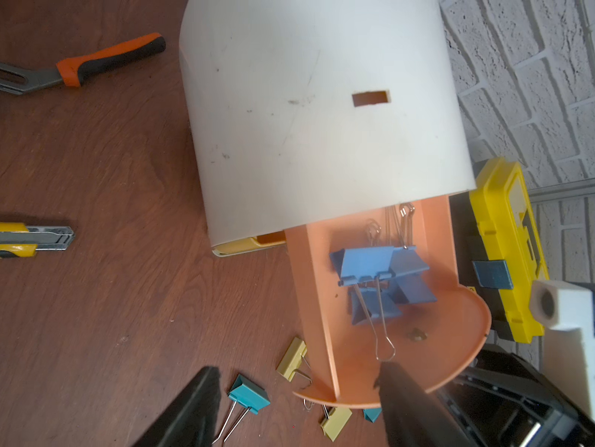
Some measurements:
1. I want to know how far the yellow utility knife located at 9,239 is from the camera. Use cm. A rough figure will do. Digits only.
21
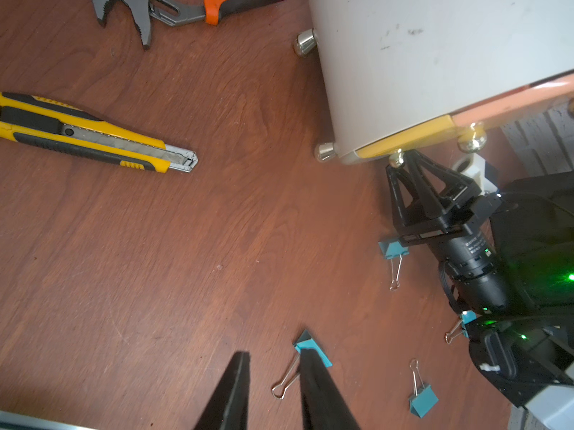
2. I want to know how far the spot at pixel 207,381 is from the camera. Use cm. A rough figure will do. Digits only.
25
